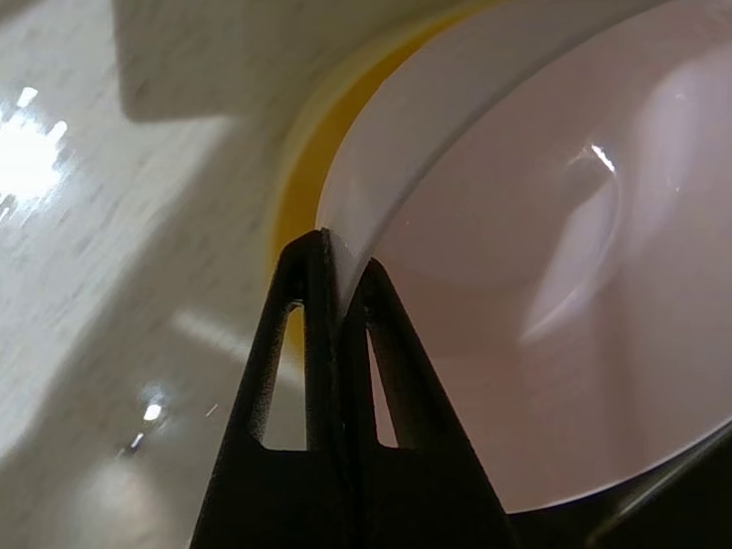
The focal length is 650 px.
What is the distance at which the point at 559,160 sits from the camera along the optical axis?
0.574 feet

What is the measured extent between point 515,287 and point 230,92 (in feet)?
0.315

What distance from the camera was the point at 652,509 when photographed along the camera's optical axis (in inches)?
28.08

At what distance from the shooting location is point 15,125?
162mm

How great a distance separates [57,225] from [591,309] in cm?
15.2

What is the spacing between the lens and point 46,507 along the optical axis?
0.227 m

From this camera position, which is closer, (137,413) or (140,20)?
(140,20)

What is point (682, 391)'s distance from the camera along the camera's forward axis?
0.175m

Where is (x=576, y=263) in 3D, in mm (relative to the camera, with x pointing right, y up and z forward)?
(56, 3, 188)

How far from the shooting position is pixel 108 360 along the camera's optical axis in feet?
0.676

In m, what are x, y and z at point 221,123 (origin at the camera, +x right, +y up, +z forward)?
(-0.042, 0.043, 0.181)

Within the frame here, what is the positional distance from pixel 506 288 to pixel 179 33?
11.2cm

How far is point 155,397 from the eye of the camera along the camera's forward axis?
0.220 metres

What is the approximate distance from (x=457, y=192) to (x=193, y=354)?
0.341 feet

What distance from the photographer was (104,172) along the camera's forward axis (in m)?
0.176

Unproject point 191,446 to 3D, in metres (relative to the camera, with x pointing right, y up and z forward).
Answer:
(-0.066, -0.065, 0.235)

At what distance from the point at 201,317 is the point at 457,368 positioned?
0.278 feet

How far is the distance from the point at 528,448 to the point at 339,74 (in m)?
0.114

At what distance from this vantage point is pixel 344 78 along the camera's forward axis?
0.611 ft

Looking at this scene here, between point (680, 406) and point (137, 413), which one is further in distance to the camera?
point (137, 413)
